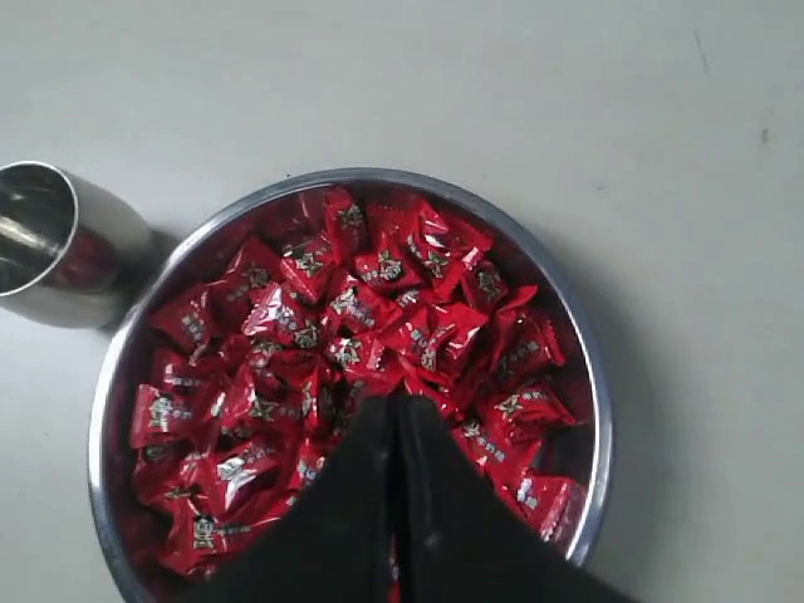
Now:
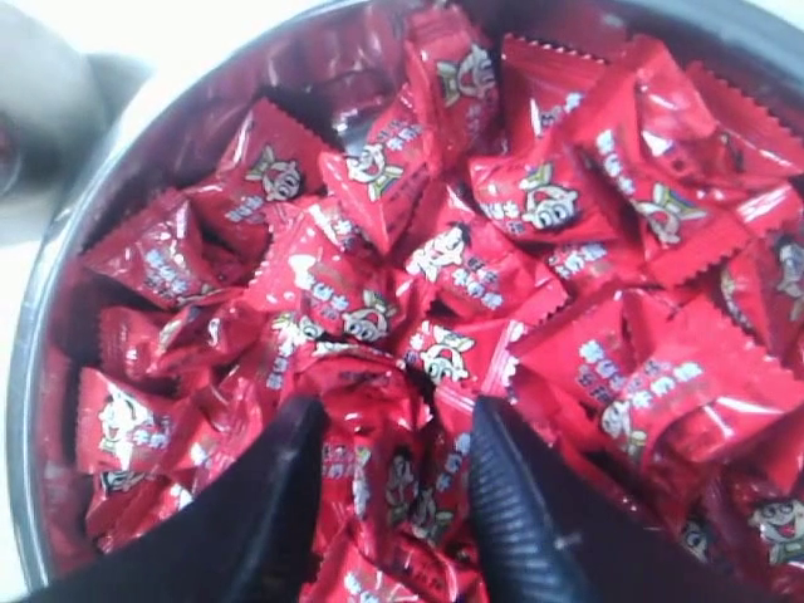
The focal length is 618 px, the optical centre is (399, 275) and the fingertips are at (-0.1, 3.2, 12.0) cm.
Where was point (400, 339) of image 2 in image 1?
[324, 348]
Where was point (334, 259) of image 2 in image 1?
[290, 304]
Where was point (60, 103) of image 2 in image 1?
[137, 247]
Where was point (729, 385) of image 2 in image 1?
[464, 325]
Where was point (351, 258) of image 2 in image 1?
[298, 305]
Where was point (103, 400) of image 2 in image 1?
[152, 399]
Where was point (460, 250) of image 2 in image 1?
[352, 298]
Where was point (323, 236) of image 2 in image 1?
[284, 295]
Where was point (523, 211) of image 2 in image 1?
[379, 273]
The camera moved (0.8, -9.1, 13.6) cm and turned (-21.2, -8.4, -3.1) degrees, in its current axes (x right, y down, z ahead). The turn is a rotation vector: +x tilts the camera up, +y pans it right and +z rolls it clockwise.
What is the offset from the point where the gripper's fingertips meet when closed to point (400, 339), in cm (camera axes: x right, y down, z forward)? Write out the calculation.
In image 1: (324, 348)
Lens distortion: small
With the camera's turn undone = (324, 348) rotated by (21.2, 8.4, 3.1) degrees = (418, 114)
Parallax in y = 114 - 339 = -225 px
Pixels from centre = 114 - 275 = -161 px
Depth = (focal length * move down - pixels from centre * move ahead) / parallax = (618 * (-9.1) - (-161) * 13.6) / (-225) = (-5623.8 - (-2189.6)) / (-225) = -3434.2 / (-225) = 15.3 cm
Right of the camera = (x - centre x) * depth / focal length = (400 - 399) * 15.3 / 618 = 0.0 cm
Down from the camera = (y - centre y) * depth / focal length = (339 - 275) * 15.3 / 618 = 1.6 cm
Offset = (right, down, depth) - fingertips = (0.0, 1.6, 15.3) - (-0.1, 3.2, 12.0) = (0.1, -1.6, 3.3) cm
Between the fingers? no
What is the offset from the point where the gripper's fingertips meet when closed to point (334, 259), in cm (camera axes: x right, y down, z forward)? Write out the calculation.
In image 1: (290, 304)
Lens distortion: small
With the camera's turn undone = (290, 304) rotated by (21.2, 8.4, 3.1) degrees = (384, 65)
Parallax in y = 65 - 259 = -194 px
Pixels from centre = 65 - 275 = -210 px
Depth = (focal length * move down - pixels from centre * move ahead) / parallax = (618 * (-9.1) - (-210) * 13.6) / (-194) = (-5623.8 - (-2856)) / (-194) = -2767.8 / (-194) = 14.3 cm
Right of the camera = (x - centre x) * depth / focal length = (334 - 399) * 14.3 / 618 = -1.5 cm
Down from the camera = (y - centre y) * depth / focal length = (259 - 275) * 14.3 / 618 = -0.4 cm
Offset = (right, down, depth) - fingertips = (-1.5, -0.4, 14.3) - (-0.1, 3.2, 12.0) = (-1.4, -3.6, 2.3) cm
Between the fingers? no
